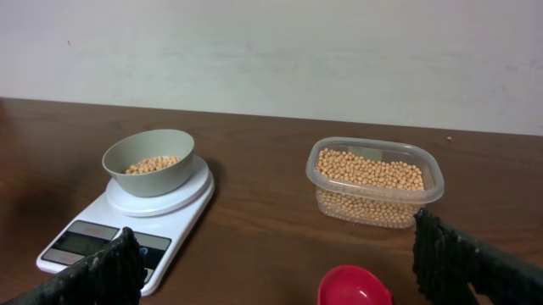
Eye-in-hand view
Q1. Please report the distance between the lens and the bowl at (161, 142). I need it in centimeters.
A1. 42.3 cm.

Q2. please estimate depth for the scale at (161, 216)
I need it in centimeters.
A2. 34.9 cm.

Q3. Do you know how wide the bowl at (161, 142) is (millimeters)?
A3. 113 mm.

